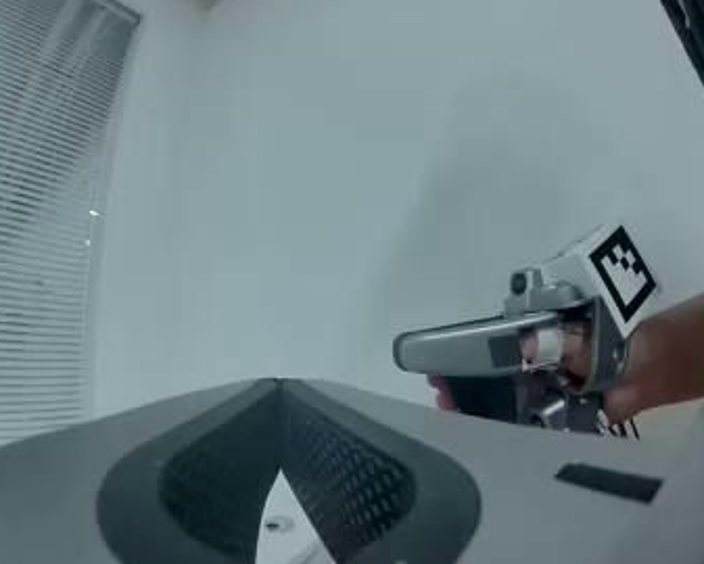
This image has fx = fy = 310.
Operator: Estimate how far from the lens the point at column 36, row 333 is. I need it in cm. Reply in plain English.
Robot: The z-distance from the camera to the point at column 36, row 333 is 58 centimetres.
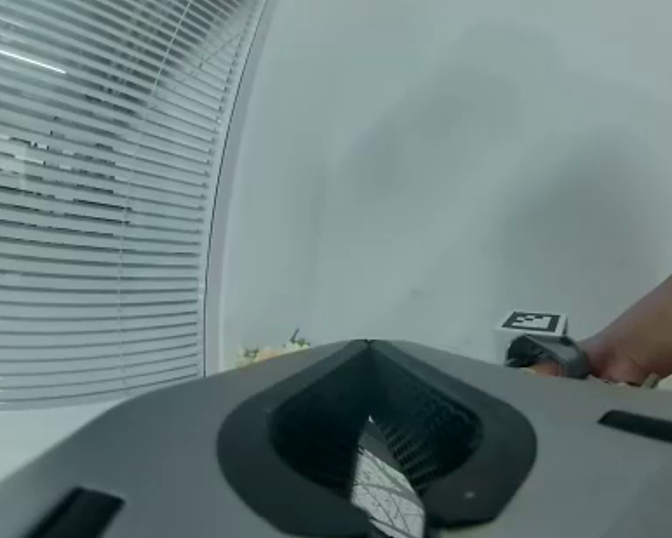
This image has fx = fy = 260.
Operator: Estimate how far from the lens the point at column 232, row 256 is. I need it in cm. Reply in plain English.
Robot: The z-distance from the camera to the point at column 232, row 256 is 57 centimetres.
